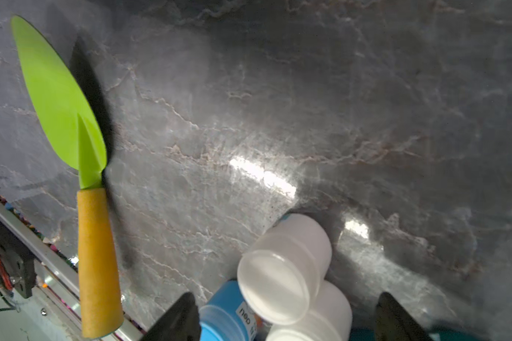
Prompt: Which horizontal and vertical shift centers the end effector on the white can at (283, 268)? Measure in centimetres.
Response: 0.0 centimetres to the left; 1.2 centimetres up

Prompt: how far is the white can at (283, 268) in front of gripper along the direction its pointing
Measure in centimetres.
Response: 0.8 centimetres

